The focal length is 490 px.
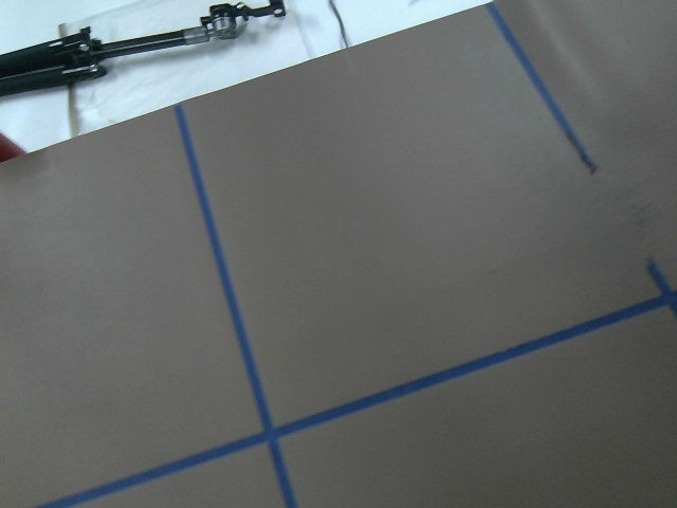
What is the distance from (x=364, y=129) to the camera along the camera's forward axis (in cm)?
55.1

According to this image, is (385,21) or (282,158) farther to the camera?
(385,21)

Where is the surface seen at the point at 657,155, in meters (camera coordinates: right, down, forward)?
(0.332, -0.106, 0.512)

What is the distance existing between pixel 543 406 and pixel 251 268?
0.308 metres

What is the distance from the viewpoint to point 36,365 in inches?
19.45

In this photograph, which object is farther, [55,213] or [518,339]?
[55,213]

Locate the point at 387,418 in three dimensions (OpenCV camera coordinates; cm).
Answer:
(4.4, 14.8, 45.0)

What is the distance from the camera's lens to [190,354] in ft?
1.590

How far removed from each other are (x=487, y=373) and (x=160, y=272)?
1.122 feet

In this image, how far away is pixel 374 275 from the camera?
0.495m

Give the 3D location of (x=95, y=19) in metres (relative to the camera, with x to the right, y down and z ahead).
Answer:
(-0.374, -0.365, 0.753)

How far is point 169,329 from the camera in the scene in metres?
0.494

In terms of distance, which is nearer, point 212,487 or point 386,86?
point 212,487

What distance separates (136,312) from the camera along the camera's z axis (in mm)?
503

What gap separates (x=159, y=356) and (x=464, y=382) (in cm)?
29.6

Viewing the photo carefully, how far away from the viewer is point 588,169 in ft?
1.680

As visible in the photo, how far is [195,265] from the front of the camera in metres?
0.515

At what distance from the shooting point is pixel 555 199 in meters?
0.505

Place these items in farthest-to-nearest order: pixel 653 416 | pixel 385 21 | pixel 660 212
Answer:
pixel 385 21 → pixel 660 212 → pixel 653 416

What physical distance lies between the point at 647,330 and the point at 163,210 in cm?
50.0

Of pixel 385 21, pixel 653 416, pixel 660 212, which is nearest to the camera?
pixel 653 416

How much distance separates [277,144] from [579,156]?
325 millimetres

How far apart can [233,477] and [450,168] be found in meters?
0.373
